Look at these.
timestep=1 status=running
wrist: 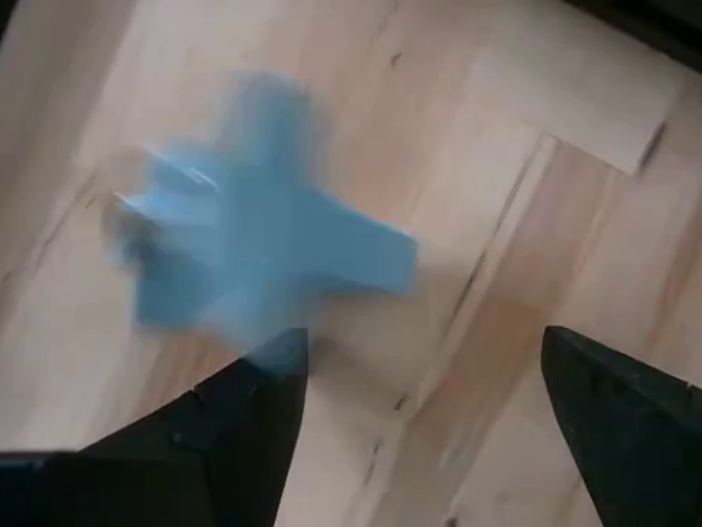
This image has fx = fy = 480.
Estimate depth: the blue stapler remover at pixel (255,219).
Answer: Estimated at 10.9 centimetres.
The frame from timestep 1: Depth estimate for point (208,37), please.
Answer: The depth is 10.9 centimetres.
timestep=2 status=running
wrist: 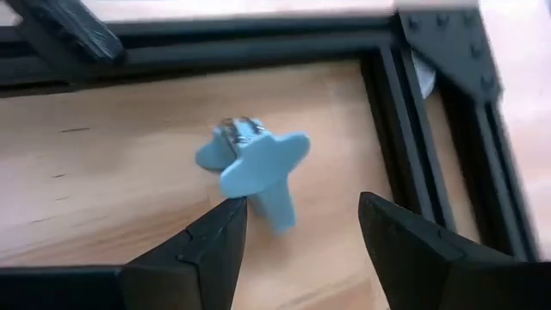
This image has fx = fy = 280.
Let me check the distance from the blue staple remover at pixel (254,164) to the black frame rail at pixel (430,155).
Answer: About 9.6 centimetres, straight-line.
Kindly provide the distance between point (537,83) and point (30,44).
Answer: 29.6 centimetres
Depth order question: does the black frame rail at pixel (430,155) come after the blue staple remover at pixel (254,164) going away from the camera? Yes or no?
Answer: yes
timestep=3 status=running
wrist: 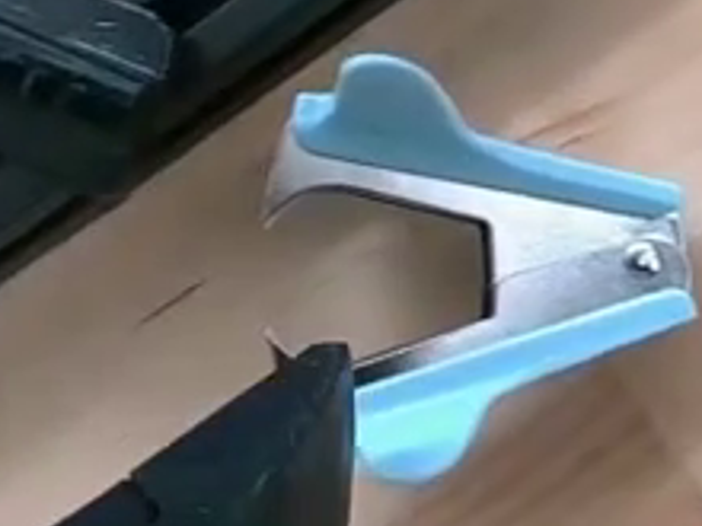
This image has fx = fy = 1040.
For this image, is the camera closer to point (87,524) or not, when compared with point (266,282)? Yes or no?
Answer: yes
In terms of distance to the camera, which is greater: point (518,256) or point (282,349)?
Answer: Point (282,349), I'd say.
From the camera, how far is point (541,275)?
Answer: About 12.0 centimetres from the camera.
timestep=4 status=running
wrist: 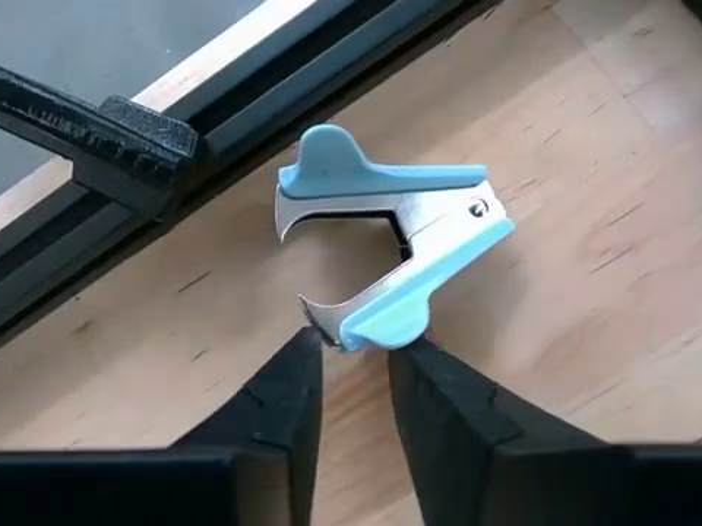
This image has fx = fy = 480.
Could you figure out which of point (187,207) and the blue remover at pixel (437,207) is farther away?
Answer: My answer is point (187,207).
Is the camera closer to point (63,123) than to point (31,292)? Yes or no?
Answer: yes
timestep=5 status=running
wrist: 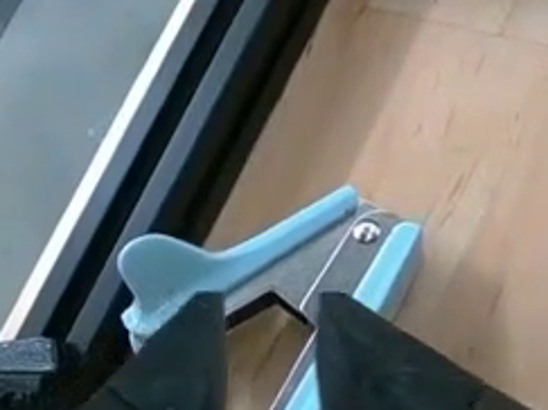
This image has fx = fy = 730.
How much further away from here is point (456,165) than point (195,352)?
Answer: Point (456,165) is 6.4 centimetres farther back.
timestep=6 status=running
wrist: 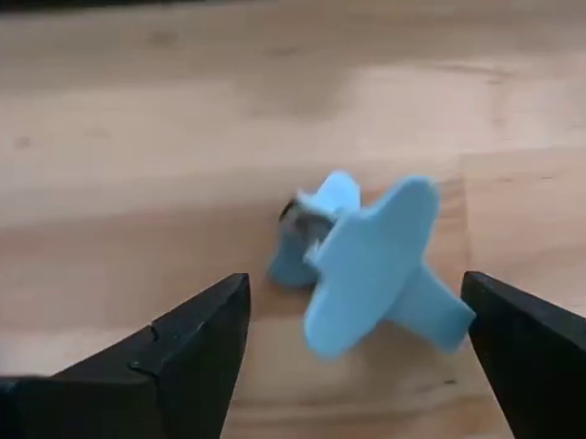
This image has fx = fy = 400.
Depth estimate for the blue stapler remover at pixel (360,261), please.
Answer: 8.5 centimetres from the camera.
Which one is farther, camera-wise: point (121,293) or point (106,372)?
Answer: It would be point (121,293).
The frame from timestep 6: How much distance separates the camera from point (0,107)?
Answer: It's 12.7 centimetres away.
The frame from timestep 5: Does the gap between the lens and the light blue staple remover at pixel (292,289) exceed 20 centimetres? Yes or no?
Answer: no
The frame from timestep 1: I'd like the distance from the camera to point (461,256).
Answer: 10.9 centimetres.
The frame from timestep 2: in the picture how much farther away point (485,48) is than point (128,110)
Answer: 3.2 centimetres, approximately.
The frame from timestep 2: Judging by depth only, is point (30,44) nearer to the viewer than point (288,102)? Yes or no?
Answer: yes
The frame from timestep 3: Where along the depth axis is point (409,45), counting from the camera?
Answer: Point (409,45) sits about 15.2 centimetres away.
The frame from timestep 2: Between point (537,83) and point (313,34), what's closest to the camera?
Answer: Point (313,34) sits closer.
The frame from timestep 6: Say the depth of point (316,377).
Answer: I'd say 11.3 centimetres.
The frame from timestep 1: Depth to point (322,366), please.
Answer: About 11.5 centimetres.
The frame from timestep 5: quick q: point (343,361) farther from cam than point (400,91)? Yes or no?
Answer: no
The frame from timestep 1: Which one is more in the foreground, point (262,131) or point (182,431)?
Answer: Looks like point (182,431).
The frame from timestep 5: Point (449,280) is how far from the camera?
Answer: The depth is 14.2 centimetres.
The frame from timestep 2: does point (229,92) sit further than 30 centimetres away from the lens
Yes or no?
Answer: no
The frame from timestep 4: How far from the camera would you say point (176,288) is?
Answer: Close to 13.8 centimetres.
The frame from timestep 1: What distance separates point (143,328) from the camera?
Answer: The camera is 11.8 centimetres from point (143,328).
